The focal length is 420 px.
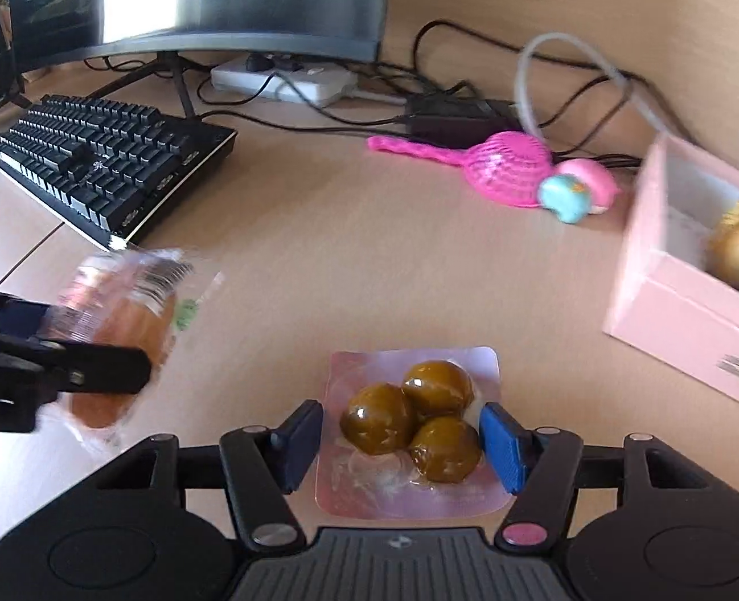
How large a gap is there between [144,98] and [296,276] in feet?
1.361

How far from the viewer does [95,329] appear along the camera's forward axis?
0.480 feet

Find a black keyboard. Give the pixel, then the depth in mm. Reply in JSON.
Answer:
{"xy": [109, 164], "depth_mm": 300}

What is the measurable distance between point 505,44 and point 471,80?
0.213 feet

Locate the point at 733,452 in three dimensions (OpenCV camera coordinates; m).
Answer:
(0.212, 0.088, 0.169)

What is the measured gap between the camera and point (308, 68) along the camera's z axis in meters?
0.438

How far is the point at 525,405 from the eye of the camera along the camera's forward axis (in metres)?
0.200

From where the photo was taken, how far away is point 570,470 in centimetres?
7.2

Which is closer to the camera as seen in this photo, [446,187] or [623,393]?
[623,393]

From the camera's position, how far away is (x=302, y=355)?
22.1 cm

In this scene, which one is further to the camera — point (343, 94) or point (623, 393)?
point (343, 94)

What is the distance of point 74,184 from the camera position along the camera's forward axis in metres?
0.296

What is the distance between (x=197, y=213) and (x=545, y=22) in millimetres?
350

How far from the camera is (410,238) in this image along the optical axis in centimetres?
28.2

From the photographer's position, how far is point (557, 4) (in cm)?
29.2

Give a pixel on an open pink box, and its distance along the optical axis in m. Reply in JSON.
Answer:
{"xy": [725, 324], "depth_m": 0.172}

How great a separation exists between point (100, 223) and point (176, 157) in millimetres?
77

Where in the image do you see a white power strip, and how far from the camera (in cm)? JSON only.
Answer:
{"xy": [281, 85], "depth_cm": 43.5}

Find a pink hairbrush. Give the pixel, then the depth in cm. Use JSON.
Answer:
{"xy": [484, 164], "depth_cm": 31.6}

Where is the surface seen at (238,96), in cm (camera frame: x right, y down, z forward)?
(-16.0, -24.5, 45.4)

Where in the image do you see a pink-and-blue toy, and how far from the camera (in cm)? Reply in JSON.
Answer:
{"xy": [577, 193], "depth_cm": 28.5}

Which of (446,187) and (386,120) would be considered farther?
(386,120)
